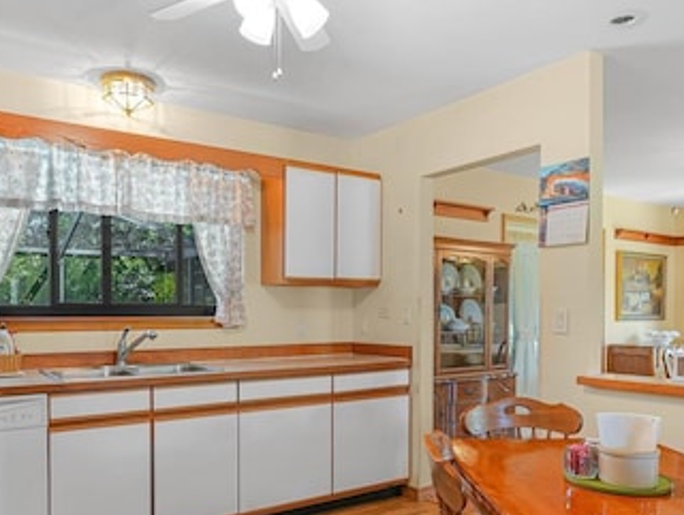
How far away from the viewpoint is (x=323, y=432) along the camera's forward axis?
349 centimetres

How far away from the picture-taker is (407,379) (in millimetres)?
3924

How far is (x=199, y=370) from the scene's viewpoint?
3.31 meters

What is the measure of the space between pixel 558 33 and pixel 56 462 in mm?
3030

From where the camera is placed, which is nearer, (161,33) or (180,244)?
(161,33)

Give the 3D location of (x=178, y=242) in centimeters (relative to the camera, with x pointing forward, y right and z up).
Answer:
(380, -105, 8)

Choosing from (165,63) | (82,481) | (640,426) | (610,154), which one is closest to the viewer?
(640,426)

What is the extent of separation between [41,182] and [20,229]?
28cm

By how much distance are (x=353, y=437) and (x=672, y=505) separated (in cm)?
231

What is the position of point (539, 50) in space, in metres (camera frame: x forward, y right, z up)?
(3.07, 0.96, 0.99)

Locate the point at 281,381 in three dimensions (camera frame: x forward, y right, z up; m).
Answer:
(3.35, -0.36, -0.73)

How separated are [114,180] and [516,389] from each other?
3682mm

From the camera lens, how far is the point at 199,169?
3.73 meters

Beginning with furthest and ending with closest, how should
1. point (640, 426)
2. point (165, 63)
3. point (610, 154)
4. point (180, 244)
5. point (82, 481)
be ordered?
point (610, 154)
point (180, 244)
point (165, 63)
point (82, 481)
point (640, 426)

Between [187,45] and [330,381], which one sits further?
[330,381]

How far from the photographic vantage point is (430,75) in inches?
133

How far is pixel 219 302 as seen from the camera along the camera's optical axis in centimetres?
381

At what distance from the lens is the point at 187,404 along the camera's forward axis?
9.83 feet

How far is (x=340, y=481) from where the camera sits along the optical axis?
11.6ft

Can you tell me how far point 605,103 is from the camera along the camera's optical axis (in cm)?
386

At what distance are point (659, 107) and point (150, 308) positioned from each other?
342cm

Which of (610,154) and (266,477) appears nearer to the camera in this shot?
(266,477)

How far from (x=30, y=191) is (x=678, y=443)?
134 inches
